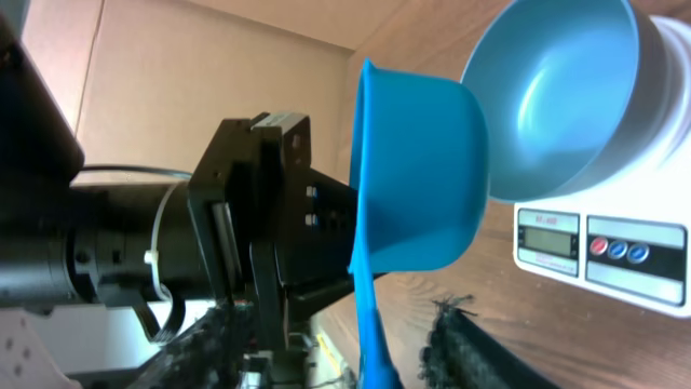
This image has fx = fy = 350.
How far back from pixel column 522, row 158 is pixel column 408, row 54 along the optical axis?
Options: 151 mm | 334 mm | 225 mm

334 mm

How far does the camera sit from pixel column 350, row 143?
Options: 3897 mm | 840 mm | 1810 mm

840 mm

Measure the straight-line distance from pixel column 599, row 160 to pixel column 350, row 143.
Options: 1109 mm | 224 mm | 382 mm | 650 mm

650 mm

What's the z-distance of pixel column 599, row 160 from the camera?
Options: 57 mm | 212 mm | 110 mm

212 mm

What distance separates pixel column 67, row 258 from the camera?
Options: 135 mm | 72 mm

135 mm

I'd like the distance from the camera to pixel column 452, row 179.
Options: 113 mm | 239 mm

113 mm

